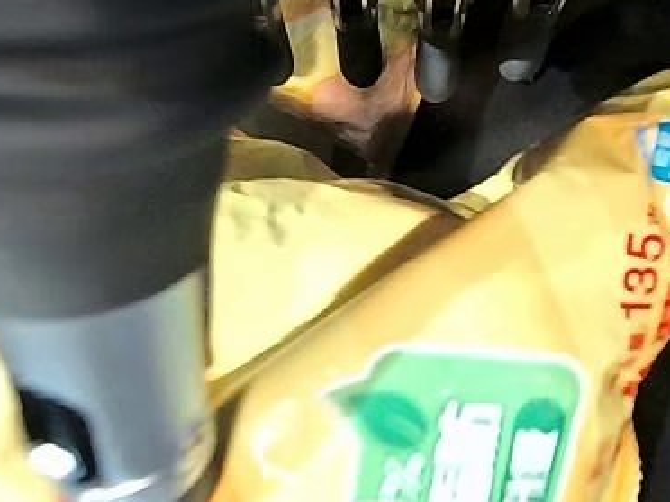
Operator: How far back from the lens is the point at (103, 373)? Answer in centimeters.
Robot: 7.0
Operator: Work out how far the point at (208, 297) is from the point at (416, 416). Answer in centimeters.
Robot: 3.9
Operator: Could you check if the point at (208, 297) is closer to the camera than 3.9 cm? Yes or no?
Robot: No
